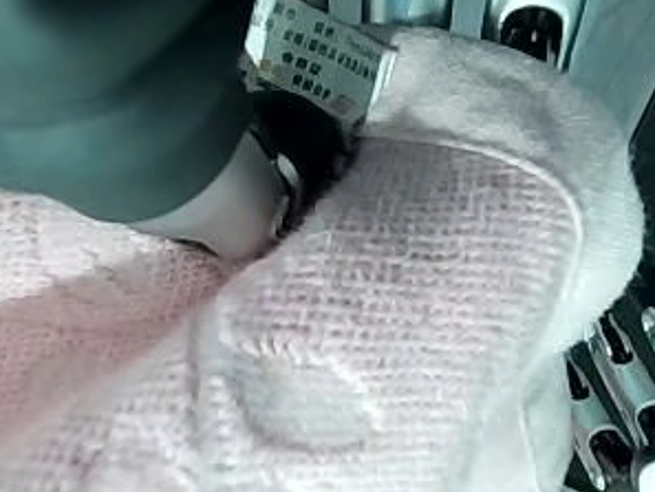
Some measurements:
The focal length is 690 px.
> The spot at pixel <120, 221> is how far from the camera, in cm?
8.2cm.
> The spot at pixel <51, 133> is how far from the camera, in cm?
7.0cm.
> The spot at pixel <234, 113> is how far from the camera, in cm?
8.3cm.
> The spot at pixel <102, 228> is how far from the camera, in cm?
9.0cm.
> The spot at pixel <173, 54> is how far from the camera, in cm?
6.8cm.
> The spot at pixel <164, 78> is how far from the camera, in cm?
7.0cm.
